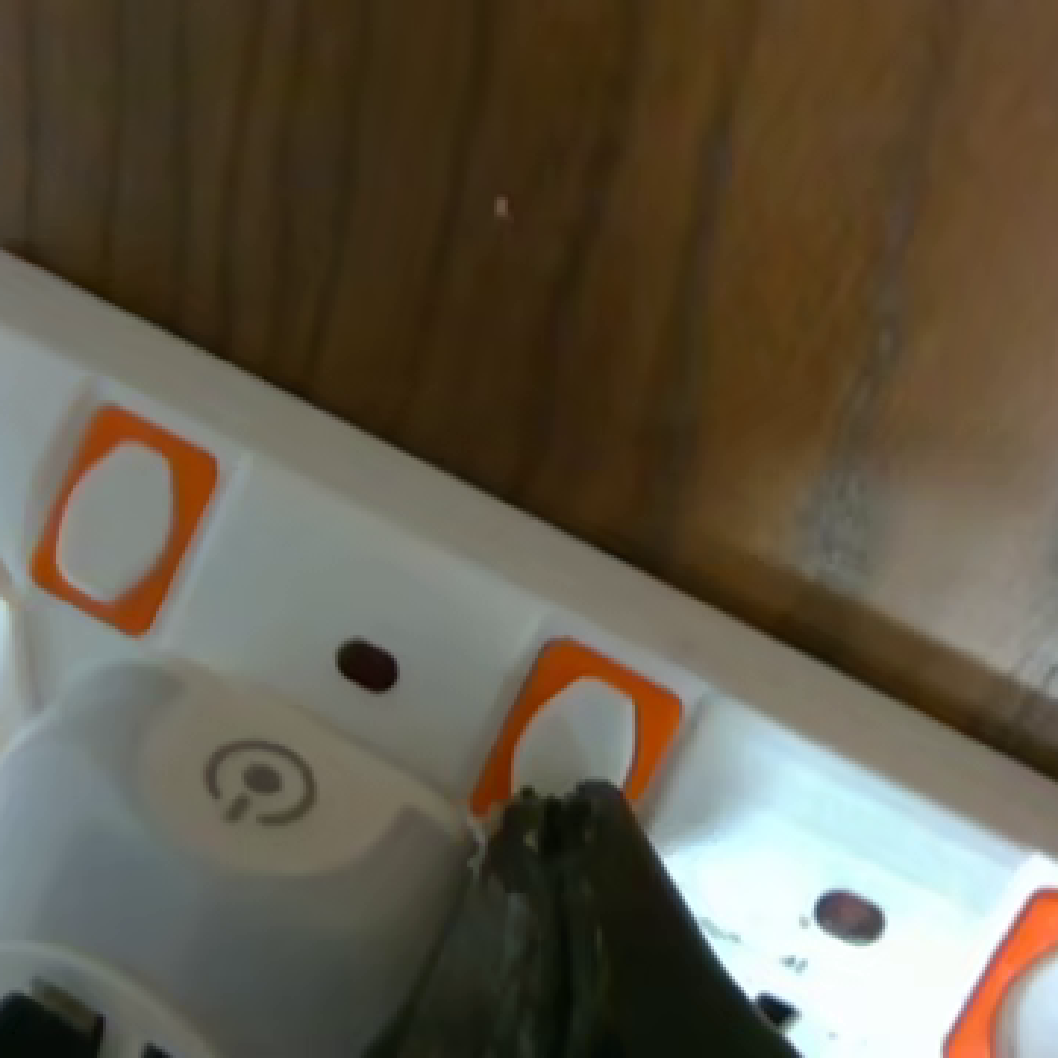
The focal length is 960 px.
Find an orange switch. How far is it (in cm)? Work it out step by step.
Position in the image: (592, 721)
Endpoints: (509, 719), (643, 786)
Size in pixels = √((643 - 509)² + (786 - 719)²) = 150 px
Real size ≈ 1.6 cm
Distance from the camera = focal length × real size / size in pixels = 960 × 1.6 / 150 = 10.2 cm
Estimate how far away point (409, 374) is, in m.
0.113
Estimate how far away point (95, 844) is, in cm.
7.6
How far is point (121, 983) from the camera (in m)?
0.074
